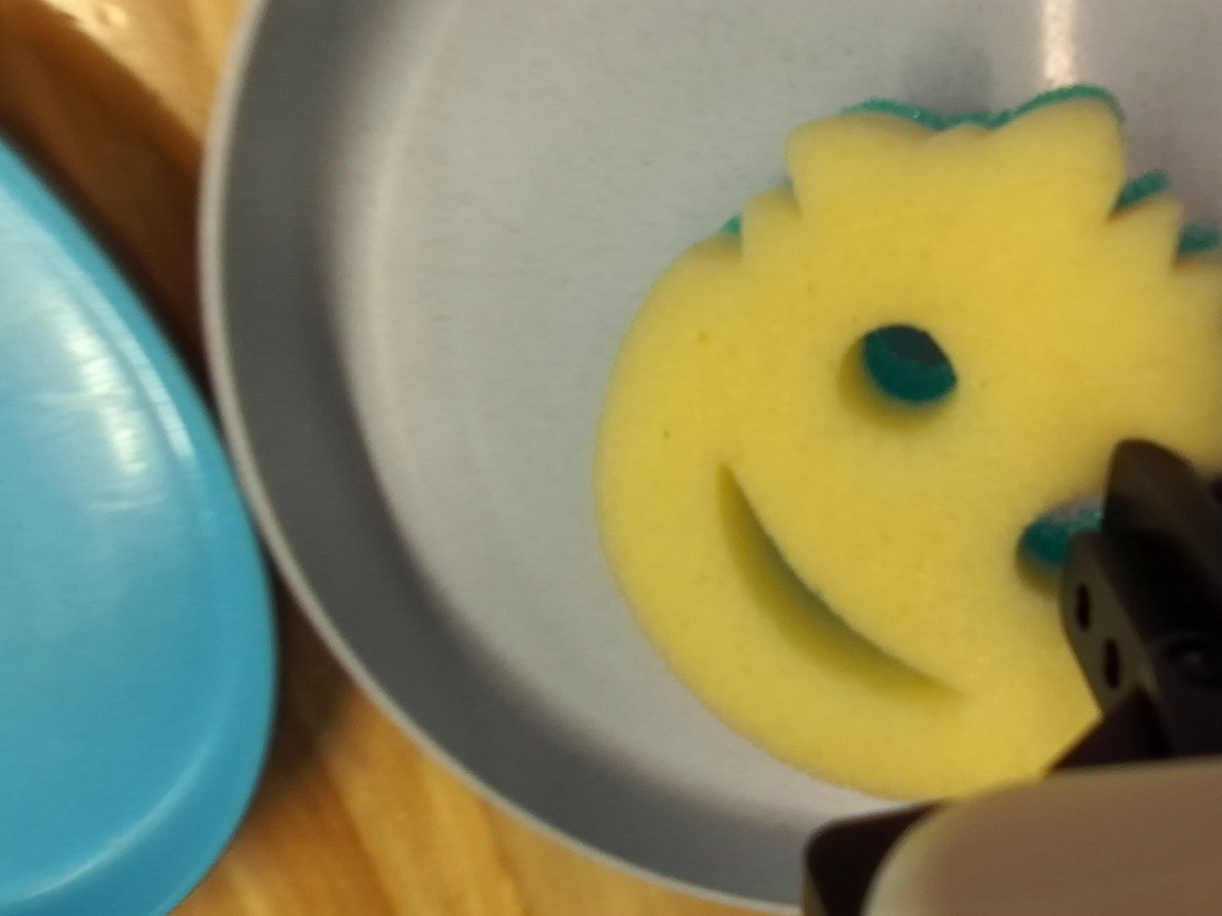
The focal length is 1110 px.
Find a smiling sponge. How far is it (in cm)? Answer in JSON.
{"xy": [962, 311], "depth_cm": 14.6}
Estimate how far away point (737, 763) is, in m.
0.260
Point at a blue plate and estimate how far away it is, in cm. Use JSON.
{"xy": [2, 613], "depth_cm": 23.5}
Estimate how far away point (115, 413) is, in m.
0.214
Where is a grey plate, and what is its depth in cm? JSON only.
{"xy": [493, 141], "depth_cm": 19.2}
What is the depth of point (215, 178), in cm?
17.3
